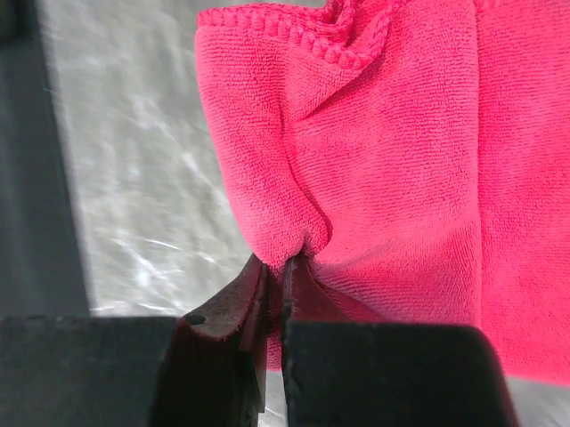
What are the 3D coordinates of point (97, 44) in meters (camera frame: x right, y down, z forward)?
(-0.107, -0.092, 0.190)

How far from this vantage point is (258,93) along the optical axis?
0.110 meters

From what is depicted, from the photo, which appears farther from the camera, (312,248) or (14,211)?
(14,211)

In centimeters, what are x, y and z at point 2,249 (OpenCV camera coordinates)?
(-21.0, 2.7, 25.0)

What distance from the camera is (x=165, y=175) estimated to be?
188 mm

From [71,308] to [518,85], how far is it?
0.279 metres

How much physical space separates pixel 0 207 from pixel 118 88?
137 mm

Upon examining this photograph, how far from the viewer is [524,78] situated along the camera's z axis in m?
0.113

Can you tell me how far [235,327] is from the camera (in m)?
0.067

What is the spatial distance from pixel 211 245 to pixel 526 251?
0.462 ft

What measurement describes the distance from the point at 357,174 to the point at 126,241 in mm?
154

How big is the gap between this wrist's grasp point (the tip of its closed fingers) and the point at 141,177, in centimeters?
9.9

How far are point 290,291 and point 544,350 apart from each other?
103 mm

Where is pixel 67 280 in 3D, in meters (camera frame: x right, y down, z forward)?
(-0.152, 0.047, 0.234)

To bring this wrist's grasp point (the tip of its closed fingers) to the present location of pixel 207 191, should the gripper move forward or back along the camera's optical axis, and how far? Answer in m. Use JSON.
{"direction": "forward", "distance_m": 0.031}

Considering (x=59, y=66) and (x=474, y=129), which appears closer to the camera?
(x=474, y=129)

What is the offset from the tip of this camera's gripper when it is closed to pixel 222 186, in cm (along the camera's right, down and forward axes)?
(-3.0, -3.1, 2.7)

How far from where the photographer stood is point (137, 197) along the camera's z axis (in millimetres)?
199

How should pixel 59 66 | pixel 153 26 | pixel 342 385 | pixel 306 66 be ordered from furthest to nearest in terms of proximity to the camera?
pixel 59 66, pixel 153 26, pixel 306 66, pixel 342 385

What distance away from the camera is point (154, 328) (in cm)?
3.3

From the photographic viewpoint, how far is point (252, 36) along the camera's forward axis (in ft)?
0.341

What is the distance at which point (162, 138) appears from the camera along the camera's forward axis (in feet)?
0.606

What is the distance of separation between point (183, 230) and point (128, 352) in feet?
0.541

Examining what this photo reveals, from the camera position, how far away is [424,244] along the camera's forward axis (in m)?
0.119

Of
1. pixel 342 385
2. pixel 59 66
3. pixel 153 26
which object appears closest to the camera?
pixel 342 385

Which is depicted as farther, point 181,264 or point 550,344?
point 181,264

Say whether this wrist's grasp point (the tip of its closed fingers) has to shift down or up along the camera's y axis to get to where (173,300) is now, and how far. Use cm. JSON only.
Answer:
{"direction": "down", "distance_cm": 3.3}
